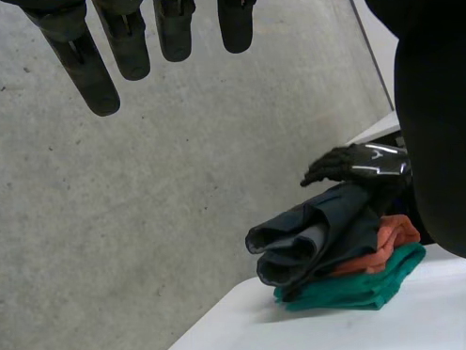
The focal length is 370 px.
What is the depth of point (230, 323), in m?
0.725
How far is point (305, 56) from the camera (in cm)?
164.3
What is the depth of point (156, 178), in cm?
83.2
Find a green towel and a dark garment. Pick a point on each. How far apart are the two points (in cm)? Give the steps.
Green towel: at (363, 291), depth ≈ 54.7 cm
Dark garment: at (331, 229), depth ≈ 52.3 cm
Offset across the image ≈ 10.8 cm
Depth offset = 54.7 − 52.3 = 2.4 cm
Total distance = √(offset across the image² + depth offset²) = √(10.8² + 2.4²) = 11.1 cm
